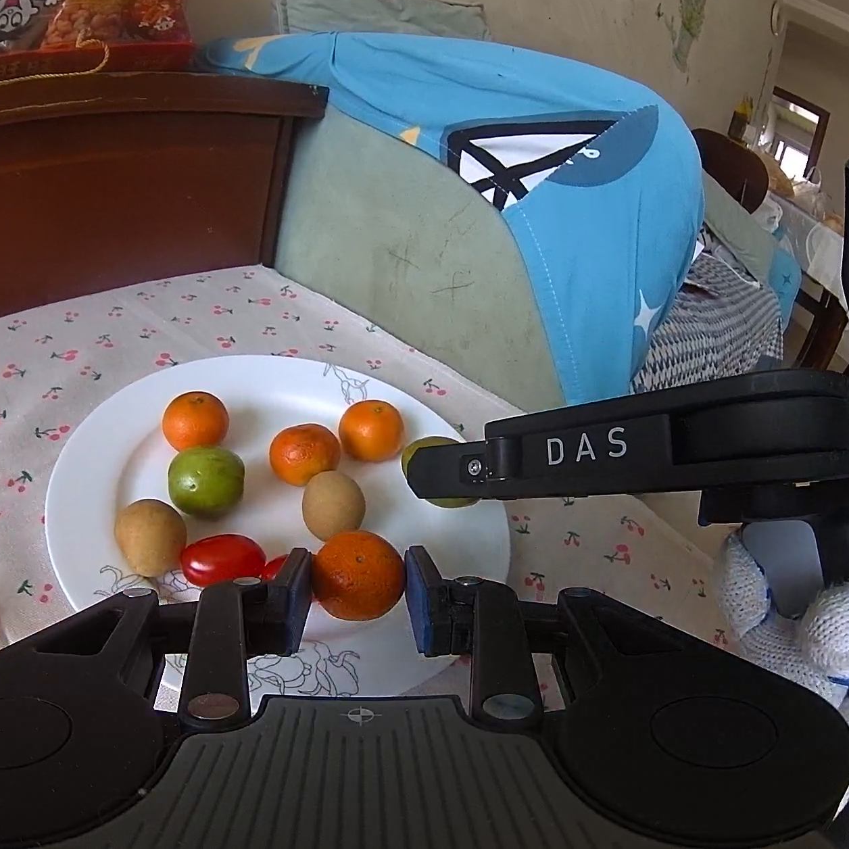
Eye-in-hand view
The breadth of the green fruit at (205,478) is about 3.0 centimetres.
Looking through the camera, the tangerine at (359,576) is about 13.7 centimetres away.
When the blue cloth at (603,222) and the green fruit at (205,478) are compared by camera distance, the farther is the blue cloth.
